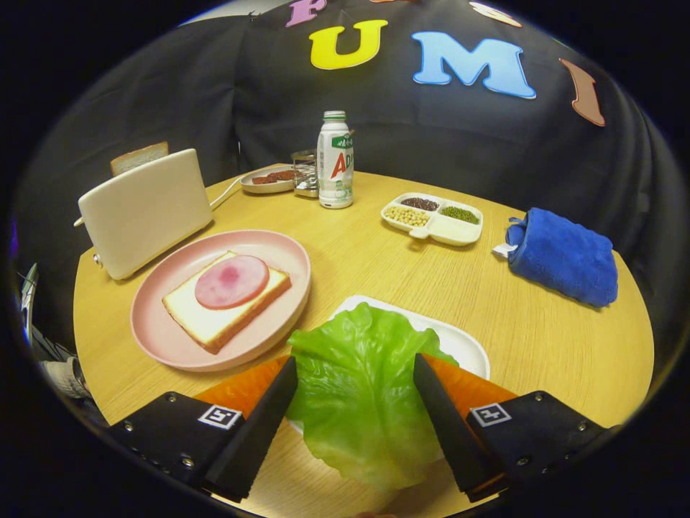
- the spot at pixel (530, 172) range from camera: 0.492 metres
- depth of the spot at pixel (526, 159): 0.485 metres
- nearer the camera, the spot at pixel (237, 143) or the spot at pixel (518, 162): The spot at pixel (518, 162)
- camera-to-spot at pixel (367, 143) distance: 0.777 metres
- the spot at pixel (389, 143) depth estimate: 0.733 metres
- point-to-point distance the spot at pixel (530, 172)–the spot at pixel (367, 143): 0.578 metres
- sensor-to-spot at pixel (424, 177) distance: 0.711 metres
- spatial distance the spot at pixel (518, 162) to the spot at pixel (237, 143): 1.158 metres
